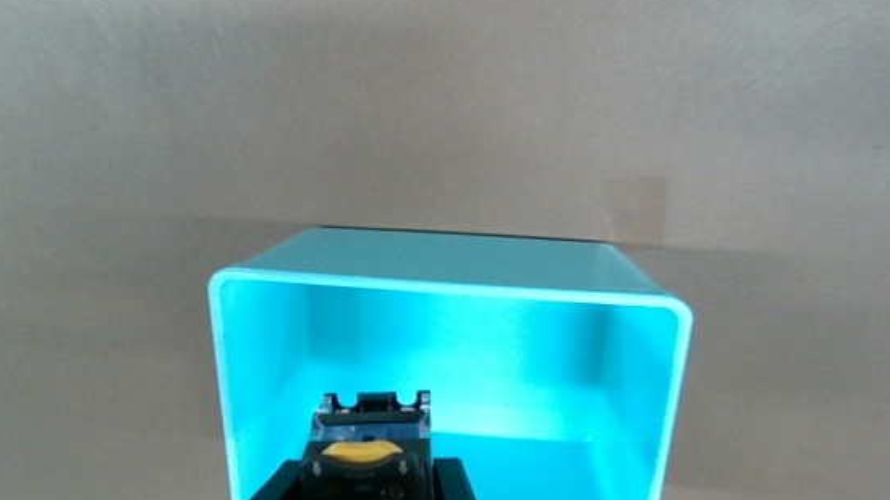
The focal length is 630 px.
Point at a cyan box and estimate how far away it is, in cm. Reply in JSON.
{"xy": [544, 345], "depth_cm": 26.3}
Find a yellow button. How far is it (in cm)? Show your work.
Pixel: (376, 450)
Opposite edges: (324, 454), (402, 450)
Size in pixels = sqrt((402 - 324)^2 + (454 - 450)^2) = 78 px
True size: about 1.7 cm
Distance from the camera = focal length * true size / size in pixels = 630 * 1.7 / 78 = 13.7 cm
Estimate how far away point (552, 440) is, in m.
0.275
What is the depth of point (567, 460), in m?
0.265
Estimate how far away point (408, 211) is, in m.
0.251
